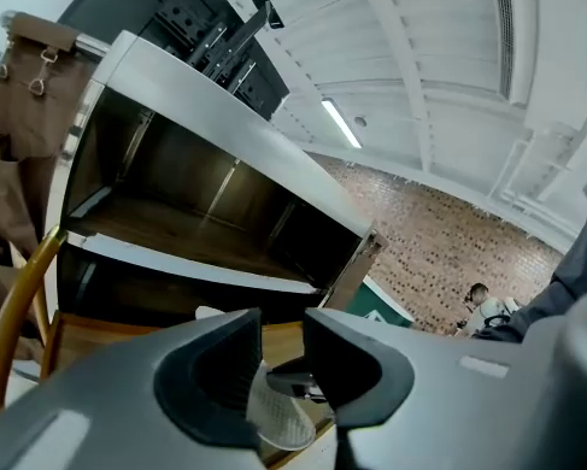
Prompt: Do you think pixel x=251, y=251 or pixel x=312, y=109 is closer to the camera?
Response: Pixel x=251, y=251

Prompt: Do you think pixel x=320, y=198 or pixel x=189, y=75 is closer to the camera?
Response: Pixel x=189, y=75

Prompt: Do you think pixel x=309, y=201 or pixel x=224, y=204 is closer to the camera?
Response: Pixel x=309, y=201

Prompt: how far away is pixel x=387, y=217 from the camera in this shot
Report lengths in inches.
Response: 121.1 inches

